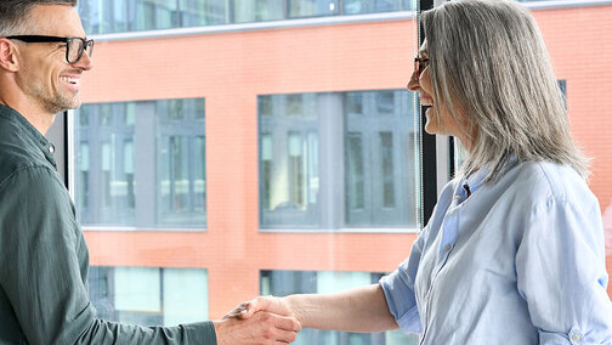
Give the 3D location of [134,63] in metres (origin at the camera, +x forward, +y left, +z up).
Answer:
(3.49, 0.70, 0.44)

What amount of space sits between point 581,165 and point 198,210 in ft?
6.31

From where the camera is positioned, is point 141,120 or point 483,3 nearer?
point 483,3

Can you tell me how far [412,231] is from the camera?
302cm

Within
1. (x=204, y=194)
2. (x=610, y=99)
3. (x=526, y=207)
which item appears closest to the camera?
(x=526, y=207)

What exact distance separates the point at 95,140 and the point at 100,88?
0.22m

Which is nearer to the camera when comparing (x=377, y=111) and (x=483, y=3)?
(x=483, y=3)

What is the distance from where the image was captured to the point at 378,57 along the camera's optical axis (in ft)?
10.0

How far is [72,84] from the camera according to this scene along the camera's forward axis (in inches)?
83.2

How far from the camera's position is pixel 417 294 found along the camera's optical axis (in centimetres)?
201

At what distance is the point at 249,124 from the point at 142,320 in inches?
37.4

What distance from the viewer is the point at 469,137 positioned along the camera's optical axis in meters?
1.87

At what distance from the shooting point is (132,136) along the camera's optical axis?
3.49 meters

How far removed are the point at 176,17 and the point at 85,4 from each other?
458 millimetres

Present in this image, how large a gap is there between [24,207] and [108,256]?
1853mm

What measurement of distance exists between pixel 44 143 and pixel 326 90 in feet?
4.38

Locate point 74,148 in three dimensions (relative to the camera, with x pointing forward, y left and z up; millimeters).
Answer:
(3639, 984, 101)

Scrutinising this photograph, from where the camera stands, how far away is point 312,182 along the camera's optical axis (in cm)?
317

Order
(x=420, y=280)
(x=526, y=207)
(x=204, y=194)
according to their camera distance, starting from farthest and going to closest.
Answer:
(x=204, y=194) > (x=420, y=280) > (x=526, y=207)

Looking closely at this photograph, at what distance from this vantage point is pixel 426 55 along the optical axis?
1919 millimetres

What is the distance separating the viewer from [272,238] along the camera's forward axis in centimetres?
326

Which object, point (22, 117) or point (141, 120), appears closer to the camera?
point (22, 117)

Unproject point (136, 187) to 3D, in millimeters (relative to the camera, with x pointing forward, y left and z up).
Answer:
(3506, 692, -62)
